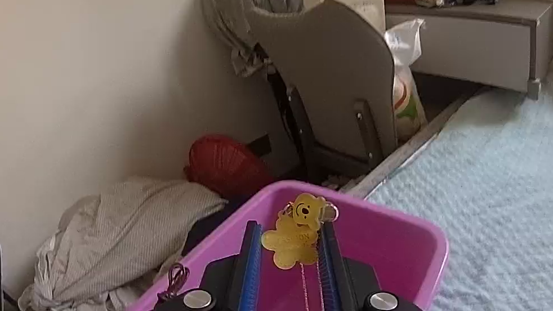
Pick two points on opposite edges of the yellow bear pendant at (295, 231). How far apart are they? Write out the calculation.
True size ≈ 2.9 cm
Endpoints: (280, 268), (312, 194)
Apparent size = √((312 − 280)² + (268 − 194)²) = 81 px
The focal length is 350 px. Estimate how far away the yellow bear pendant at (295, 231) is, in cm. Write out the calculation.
Depth = focal length × true size / apparent size = 350 × 2.9 / 81 = 12.5 cm
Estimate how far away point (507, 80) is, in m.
0.790
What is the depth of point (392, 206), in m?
0.641
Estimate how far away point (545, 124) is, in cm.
73.4
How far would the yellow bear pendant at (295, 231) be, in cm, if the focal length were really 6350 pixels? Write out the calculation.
Depth = focal length × true size / apparent size = 6350 × 2.9 / 81 = 227.3 cm
